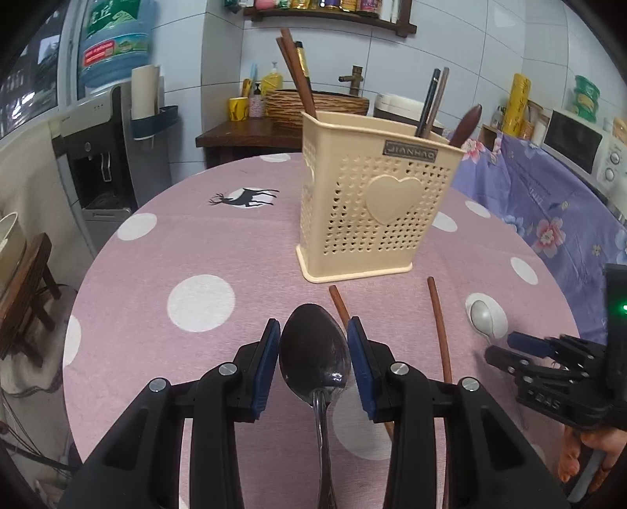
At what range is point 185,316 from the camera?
7.72 inches

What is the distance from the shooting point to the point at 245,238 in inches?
11.25

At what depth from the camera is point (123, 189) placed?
1.831 feet

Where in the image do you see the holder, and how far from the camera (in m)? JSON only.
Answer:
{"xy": [365, 204], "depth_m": 0.190}

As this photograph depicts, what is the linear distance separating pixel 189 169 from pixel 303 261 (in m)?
0.811

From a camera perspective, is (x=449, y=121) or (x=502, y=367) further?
(x=449, y=121)

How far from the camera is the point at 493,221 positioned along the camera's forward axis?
1.384 ft

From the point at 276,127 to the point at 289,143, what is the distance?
150mm

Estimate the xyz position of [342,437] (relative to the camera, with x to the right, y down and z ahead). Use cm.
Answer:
(2.0, 12.4, 13.7)

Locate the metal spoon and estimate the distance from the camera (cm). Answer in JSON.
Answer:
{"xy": [316, 352], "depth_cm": 10.6}

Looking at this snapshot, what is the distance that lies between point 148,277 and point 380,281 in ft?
0.850

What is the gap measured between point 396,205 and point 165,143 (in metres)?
0.913

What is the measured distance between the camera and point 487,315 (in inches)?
8.98

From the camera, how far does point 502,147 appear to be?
764mm

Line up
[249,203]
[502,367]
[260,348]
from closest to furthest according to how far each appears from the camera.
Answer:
[260,348]
[502,367]
[249,203]

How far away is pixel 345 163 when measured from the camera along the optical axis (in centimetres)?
15.8

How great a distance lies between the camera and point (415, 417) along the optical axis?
0.052 metres

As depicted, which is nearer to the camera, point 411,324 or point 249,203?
point 411,324

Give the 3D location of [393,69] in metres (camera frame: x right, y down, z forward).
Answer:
(0.371, -0.900, 0.806)
